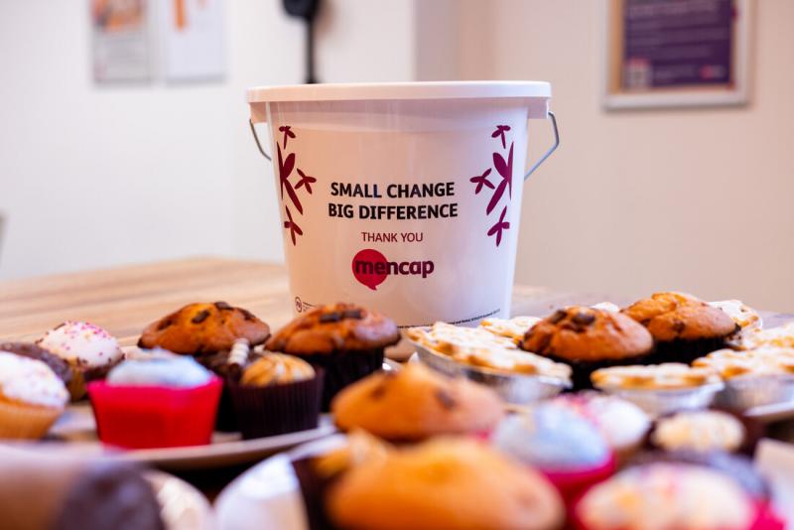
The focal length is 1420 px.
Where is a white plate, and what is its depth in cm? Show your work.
Position in the image: (182, 457)
Endpoints: (42, 442), (330, 433)
Apparent span = √((330 - 42)² + (442 - 433)²) = 288 px
Physical span ≈ 15.2 cm
Depth = focal length × physical span / apparent span = 1420 × 15.2 / 288 = 74.9 cm
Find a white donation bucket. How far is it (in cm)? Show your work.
Position in the image: (400, 192)
Endpoints: (260, 150), (519, 212)
Apparent span = √((519 - 260)² + (212 - 150)²) = 266 px
Physical span ≈ 18.2 cm
Depth = focal length × physical span / apparent span = 1420 × 18.2 / 266 = 97.2 cm
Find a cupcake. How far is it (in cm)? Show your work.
Position in the image: (416, 406)
Endpoints: (332, 404), (503, 408)
Apparent span = √((503 - 332)² + (408 - 404)²) = 171 px
Physical span ≈ 8.5 cm
Depth = focal length × physical span / apparent span = 1420 × 8.5 / 171 = 70.6 cm
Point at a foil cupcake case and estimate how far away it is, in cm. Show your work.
Position in the image: (495, 378)
Endpoints: (418, 356), (567, 388)
Apparent span = √((567 - 418)² + (388 - 356)²) = 152 px
Physical span ≈ 8.7 cm
Depth = focal length × physical span / apparent span = 1420 × 8.7 / 152 = 81.3 cm
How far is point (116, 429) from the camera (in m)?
0.768
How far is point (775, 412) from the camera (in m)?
0.788
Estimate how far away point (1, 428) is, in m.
0.771
